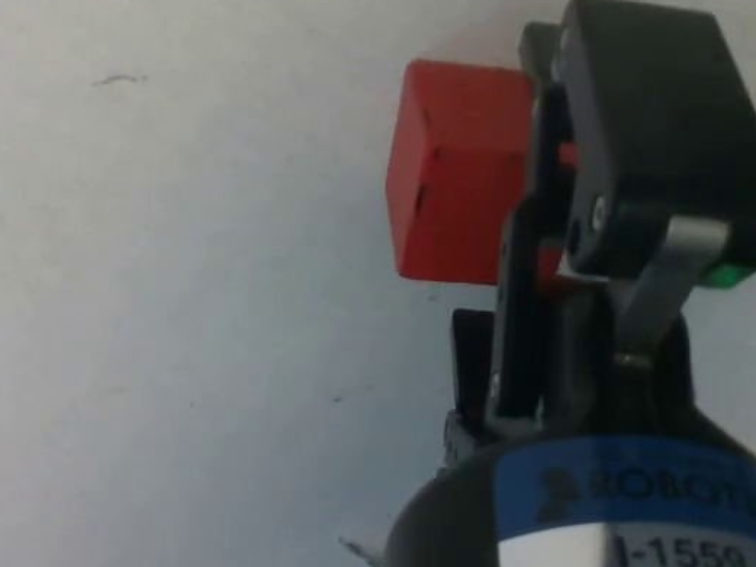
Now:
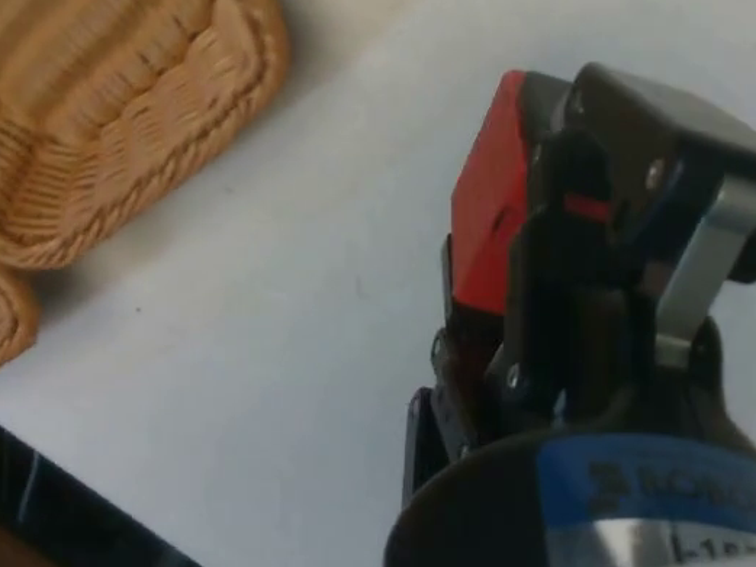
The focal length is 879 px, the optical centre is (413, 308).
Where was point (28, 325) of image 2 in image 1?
out of view
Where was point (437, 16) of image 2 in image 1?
out of view
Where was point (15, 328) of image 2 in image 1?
out of view
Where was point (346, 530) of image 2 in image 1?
out of view
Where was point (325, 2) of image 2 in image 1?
out of view
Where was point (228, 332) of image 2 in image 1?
out of view
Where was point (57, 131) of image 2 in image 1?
out of view
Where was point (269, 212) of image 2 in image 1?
out of view
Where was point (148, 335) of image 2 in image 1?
out of view
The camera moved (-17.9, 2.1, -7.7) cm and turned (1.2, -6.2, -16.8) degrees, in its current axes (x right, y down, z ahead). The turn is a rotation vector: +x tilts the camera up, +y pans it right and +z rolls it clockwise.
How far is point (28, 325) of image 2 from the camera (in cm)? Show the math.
In image 1: out of view, so can't triangulate
Depth by eye: about 43.2 cm
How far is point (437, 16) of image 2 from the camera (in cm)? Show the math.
In image 1: out of view, so can't triangulate
Depth by eye: about 36.4 cm
